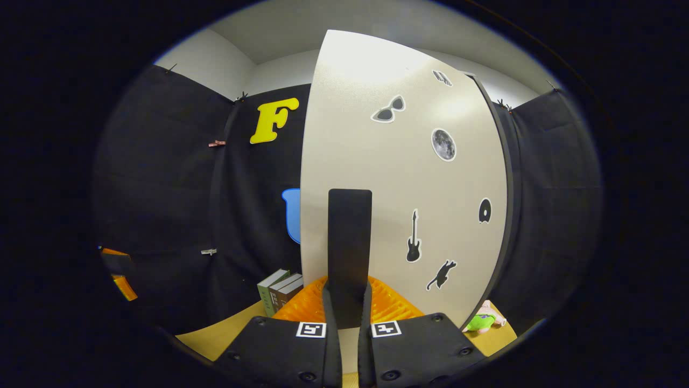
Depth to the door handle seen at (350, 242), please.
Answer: about 11.5 cm
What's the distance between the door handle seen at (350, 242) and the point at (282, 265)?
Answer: about 89.0 cm
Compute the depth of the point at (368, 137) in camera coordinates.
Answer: about 15.1 cm
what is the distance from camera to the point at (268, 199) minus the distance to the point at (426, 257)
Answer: about 66.8 cm
